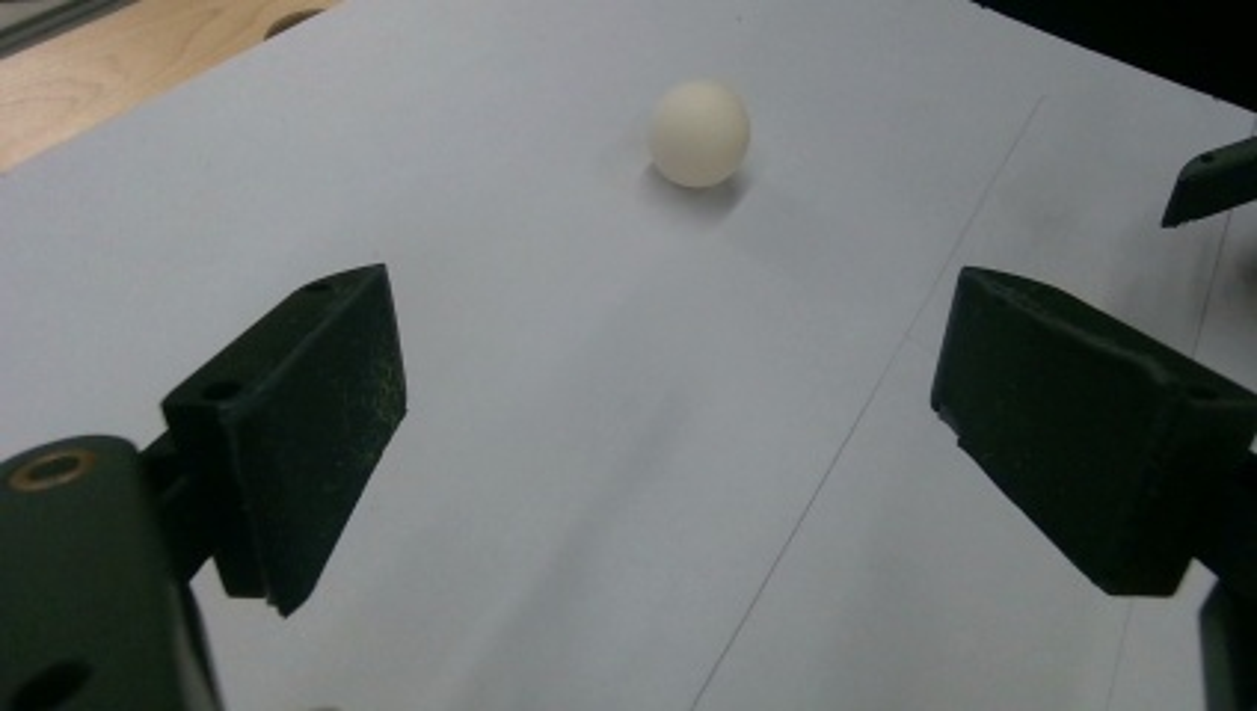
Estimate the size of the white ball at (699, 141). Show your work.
Physical size ≈ 3.7 cm
Opposite edges: (699, 81), (699, 185)
Size in pixels = 185 - 81 = 104 px
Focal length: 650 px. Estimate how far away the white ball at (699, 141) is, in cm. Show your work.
Depth = focal length · physical size / size in pixels = 650 · 3.7 / 104 = 23.1 cm
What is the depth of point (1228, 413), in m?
0.063
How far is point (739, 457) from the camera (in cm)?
20.2
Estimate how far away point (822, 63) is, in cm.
32.2
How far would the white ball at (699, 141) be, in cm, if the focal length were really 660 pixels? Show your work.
Depth = focal length · physical size / size in pixels = 660 · 3.7 / 104 = 23.5 cm
